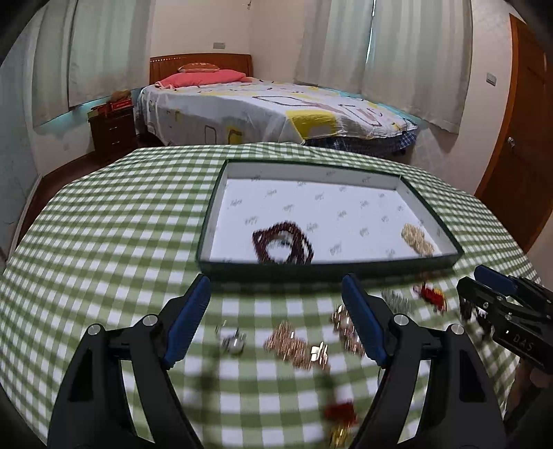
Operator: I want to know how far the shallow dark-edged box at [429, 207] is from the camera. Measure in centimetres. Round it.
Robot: 28cm
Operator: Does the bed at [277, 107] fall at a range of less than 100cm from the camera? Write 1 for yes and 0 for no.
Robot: 1
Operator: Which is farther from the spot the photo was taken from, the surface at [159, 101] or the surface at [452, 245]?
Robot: the surface at [159, 101]
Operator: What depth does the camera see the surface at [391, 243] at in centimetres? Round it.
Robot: 26cm
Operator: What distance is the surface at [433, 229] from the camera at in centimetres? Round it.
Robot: 27cm
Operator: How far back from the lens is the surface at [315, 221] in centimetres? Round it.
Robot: 28cm
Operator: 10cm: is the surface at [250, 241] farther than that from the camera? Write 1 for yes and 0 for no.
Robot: 1
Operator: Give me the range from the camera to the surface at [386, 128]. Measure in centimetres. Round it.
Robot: 100cm
